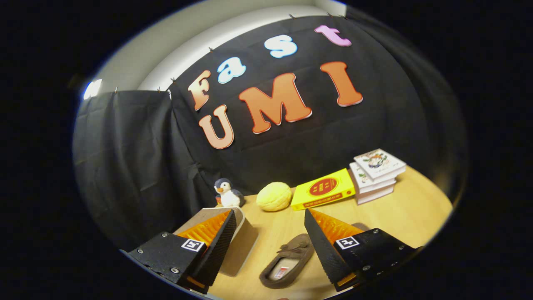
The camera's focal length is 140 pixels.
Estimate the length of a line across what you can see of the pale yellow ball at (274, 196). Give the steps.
Actual size ~ 15.3 cm
Endpoints: (257, 196), (291, 196)
Size in the image = 291 - 257 = 34 px
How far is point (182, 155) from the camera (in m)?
1.06
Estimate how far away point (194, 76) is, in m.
0.92
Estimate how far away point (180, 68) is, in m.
1.10
